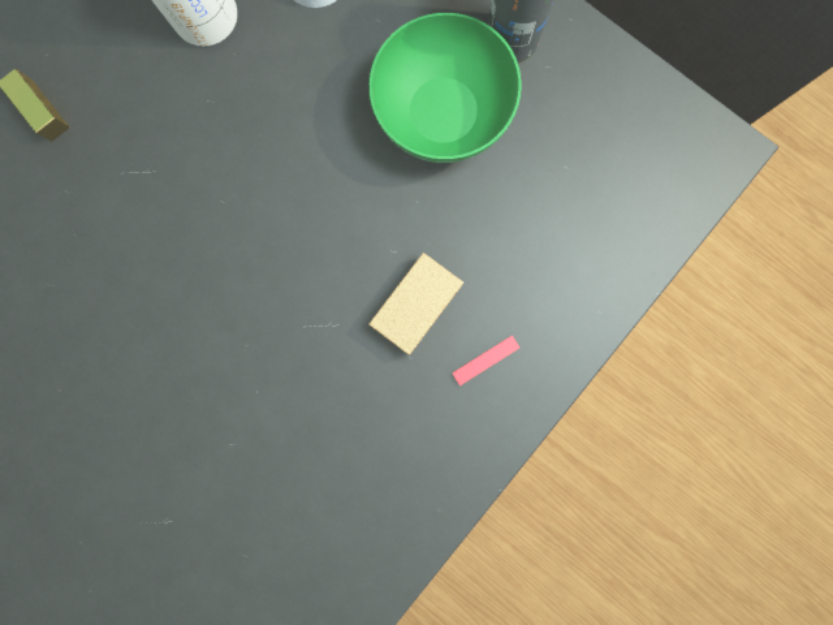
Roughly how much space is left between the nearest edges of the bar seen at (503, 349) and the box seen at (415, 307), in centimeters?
4

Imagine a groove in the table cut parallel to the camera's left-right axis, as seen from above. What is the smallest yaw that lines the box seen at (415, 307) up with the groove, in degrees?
53

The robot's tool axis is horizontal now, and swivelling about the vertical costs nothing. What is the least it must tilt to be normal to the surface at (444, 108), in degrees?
90

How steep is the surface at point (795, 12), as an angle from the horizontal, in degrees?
90

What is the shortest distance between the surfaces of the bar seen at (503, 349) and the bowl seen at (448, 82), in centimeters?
17

